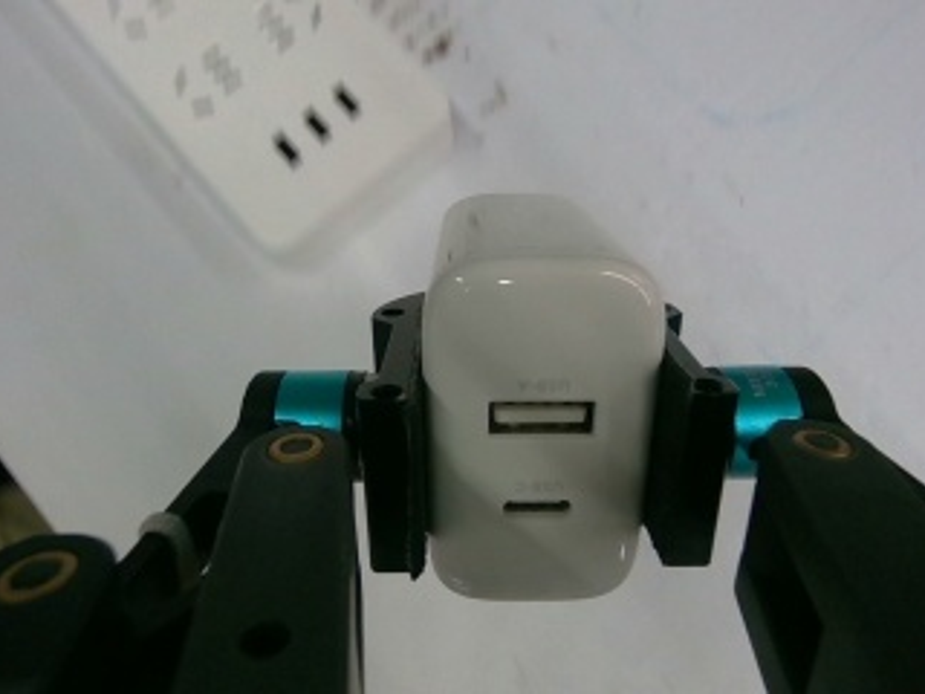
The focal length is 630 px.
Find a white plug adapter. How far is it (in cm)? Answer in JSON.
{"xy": [541, 322], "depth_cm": 8.5}
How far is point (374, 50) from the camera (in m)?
0.23
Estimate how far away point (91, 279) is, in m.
0.25
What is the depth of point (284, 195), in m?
0.22
